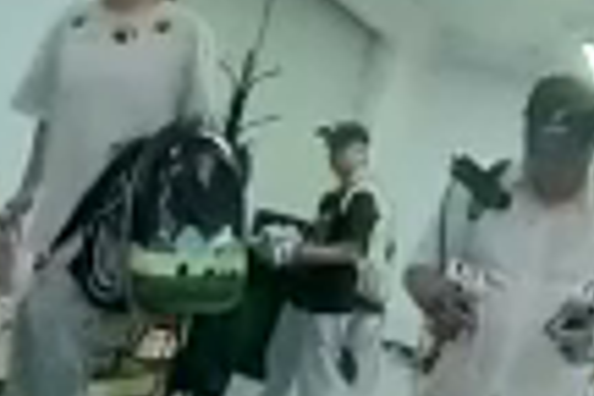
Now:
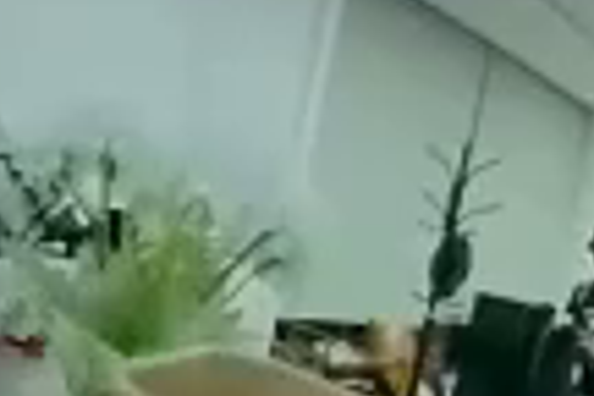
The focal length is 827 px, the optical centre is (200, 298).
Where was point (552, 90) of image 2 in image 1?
[338, 10]
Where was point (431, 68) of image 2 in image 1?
out of view
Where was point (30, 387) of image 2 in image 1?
out of view
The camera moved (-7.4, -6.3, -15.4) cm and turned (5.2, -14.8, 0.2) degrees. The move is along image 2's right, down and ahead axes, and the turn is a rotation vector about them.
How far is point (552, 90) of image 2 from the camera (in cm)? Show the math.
Match in image 1: (338, 10)
Lens distortion: too large to triangulate
Depth by eye ≈ 498.9 cm
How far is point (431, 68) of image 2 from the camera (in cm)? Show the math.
Match in image 1: out of view, so can't triangulate
Depth by eye ≈ 425.7 cm
